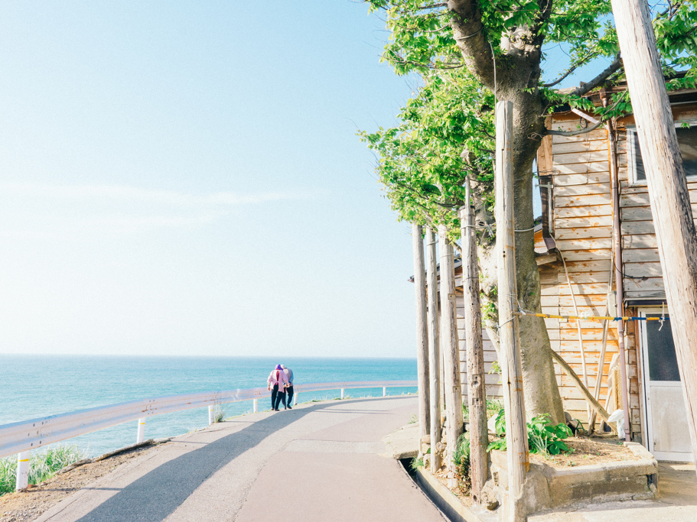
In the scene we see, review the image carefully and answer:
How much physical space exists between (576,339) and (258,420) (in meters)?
9.38

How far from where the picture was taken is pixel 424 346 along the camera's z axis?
9.97 m

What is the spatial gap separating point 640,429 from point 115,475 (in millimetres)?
9261

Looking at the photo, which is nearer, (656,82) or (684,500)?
(656,82)

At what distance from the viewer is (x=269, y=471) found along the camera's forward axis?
8.36 metres

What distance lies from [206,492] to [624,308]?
7.76 metres

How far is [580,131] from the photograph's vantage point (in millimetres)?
7639

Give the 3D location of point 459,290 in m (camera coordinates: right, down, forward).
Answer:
(2.82, 0.76, 11.93)

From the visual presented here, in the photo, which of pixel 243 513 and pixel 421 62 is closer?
pixel 243 513

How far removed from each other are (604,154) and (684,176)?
7314 millimetres

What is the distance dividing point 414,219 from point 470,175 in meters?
1.68

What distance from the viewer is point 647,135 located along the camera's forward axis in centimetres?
331

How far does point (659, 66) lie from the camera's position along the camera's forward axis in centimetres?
336

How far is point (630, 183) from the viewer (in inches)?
358

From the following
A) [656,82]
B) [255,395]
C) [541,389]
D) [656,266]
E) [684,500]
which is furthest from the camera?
[255,395]

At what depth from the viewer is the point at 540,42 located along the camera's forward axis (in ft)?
24.9

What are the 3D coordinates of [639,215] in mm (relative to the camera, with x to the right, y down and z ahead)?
(5605, -869, 8965)

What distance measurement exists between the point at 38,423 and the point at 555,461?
25.6 ft

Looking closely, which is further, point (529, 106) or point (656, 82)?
point (529, 106)

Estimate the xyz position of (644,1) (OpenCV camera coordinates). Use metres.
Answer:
(2.23, -1.96, 3.51)

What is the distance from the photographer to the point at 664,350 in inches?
333

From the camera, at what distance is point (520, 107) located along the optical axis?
7.39 m

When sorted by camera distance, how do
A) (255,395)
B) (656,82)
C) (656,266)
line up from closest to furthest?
(656,82) < (656,266) < (255,395)
